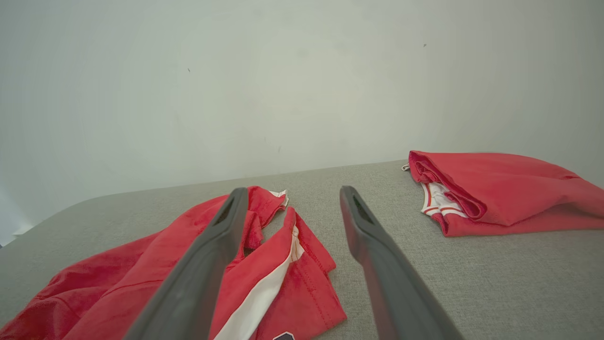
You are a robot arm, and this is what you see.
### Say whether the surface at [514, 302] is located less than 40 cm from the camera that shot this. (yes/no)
yes

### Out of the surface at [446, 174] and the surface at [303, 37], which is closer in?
the surface at [446, 174]

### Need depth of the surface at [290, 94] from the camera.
58.8 cm

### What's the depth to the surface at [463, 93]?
54.9 cm

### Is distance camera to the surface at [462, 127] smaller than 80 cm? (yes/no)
yes

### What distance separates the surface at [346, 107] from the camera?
59.0 cm

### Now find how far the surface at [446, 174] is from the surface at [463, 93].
37.9 cm

